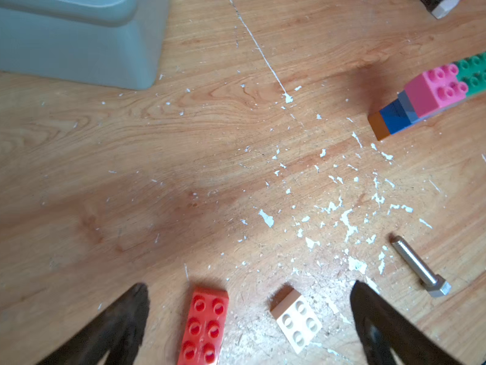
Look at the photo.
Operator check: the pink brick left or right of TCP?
Right.
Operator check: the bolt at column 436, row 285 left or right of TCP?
Right.
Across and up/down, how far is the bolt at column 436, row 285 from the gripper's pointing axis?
8.0 inches right, then 4.2 inches down.
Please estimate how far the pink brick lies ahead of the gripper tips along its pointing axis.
4.8 inches.
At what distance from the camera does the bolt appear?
8.6 inches.
